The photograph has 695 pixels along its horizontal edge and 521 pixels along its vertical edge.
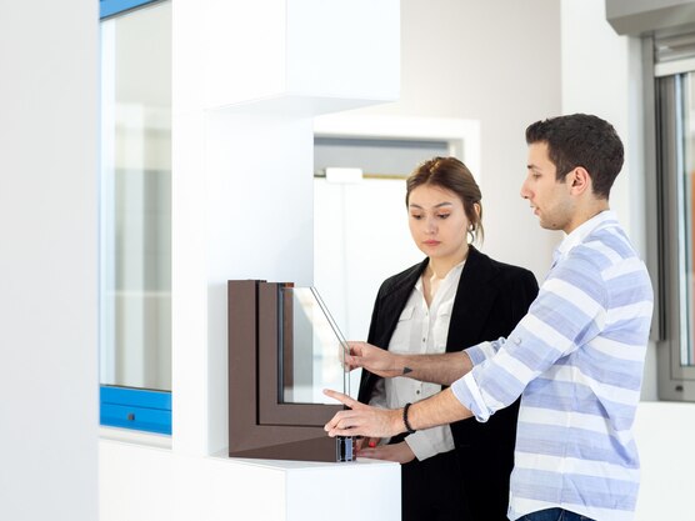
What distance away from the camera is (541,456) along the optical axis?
79.3 inches

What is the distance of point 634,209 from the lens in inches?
139

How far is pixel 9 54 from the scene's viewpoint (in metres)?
0.96

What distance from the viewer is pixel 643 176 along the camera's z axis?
11.8 ft

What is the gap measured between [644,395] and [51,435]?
289 centimetres

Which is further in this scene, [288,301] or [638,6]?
[638,6]

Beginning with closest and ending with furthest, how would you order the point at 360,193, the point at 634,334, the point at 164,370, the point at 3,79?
1. the point at 3,79
2. the point at 634,334
3. the point at 164,370
4. the point at 360,193

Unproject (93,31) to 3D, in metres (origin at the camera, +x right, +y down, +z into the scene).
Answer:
(-0.24, -0.22, 1.01)

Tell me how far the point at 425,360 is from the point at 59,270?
1.45 meters

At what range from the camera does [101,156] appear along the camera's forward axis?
3.23 metres

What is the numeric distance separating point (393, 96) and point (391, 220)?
246 centimetres

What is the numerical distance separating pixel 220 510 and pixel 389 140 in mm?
2779

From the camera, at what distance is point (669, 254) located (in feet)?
11.7

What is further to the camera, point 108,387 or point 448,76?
point 448,76

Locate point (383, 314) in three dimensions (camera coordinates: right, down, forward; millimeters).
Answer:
(86, 130, 2599)

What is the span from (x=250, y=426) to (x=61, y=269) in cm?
120

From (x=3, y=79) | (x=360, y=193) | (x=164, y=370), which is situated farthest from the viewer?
(x=360, y=193)

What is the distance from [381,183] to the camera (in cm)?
459

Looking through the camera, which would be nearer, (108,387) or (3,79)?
(3,79)

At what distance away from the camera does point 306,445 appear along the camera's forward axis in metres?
2.09

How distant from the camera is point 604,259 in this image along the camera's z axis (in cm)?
197

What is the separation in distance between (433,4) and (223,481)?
2935mm

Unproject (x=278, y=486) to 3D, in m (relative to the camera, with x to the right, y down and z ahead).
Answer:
(-0.13, 0.41, 1.95)
